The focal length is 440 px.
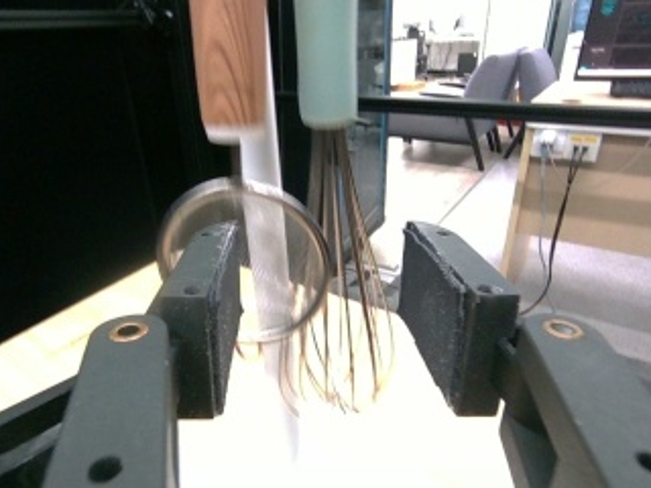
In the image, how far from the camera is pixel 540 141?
1.355 metres

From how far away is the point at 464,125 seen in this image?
3.132m

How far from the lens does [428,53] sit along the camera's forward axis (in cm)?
518.9

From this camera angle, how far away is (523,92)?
334.2 cm

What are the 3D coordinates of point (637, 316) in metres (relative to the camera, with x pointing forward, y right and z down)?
(1.643, 1.108, 0.257)

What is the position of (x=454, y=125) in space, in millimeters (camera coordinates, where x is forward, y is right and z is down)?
(3161, 898, -835)

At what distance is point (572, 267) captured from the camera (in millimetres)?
1959

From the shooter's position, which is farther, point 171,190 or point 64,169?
point 171,190

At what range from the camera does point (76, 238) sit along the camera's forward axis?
47.25 inches

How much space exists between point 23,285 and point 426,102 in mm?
1127

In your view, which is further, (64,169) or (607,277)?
(607,277)

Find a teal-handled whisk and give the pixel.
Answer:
(344, 306)

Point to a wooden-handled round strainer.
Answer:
(214, 206)

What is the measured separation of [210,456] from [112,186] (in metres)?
1.107

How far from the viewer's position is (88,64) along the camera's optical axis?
1.128 meters

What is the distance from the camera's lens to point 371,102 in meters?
1.163

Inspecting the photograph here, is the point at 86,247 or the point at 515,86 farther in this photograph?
the point at 515,86

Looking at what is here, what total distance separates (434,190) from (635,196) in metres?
1.606

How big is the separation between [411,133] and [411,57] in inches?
90.16
